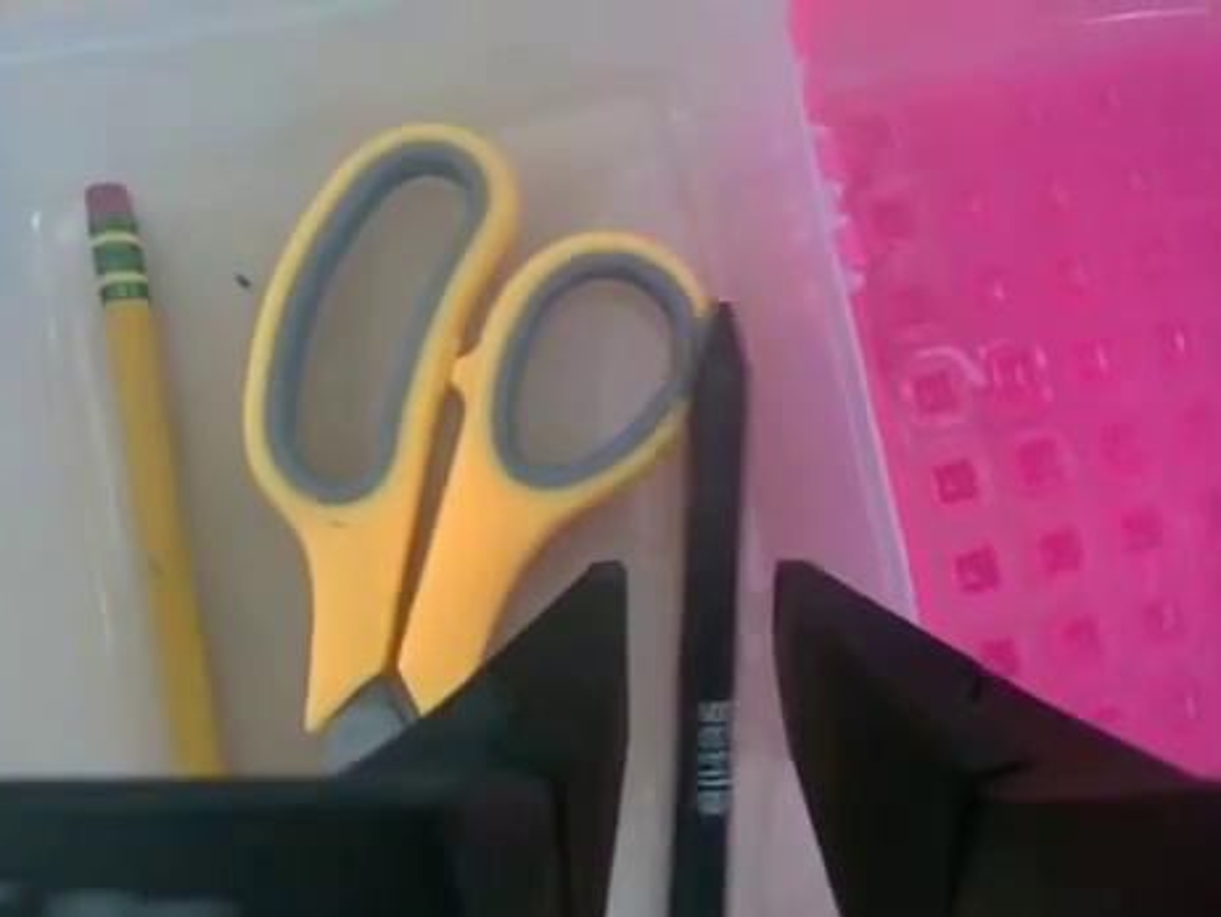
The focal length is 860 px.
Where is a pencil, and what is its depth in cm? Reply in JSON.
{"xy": [117, 247], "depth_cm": 14.3}
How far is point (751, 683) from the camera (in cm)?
14.2
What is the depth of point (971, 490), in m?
0.16
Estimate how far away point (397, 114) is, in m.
0.15
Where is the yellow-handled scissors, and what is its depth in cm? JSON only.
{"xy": [516, 498], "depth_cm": 14.0}
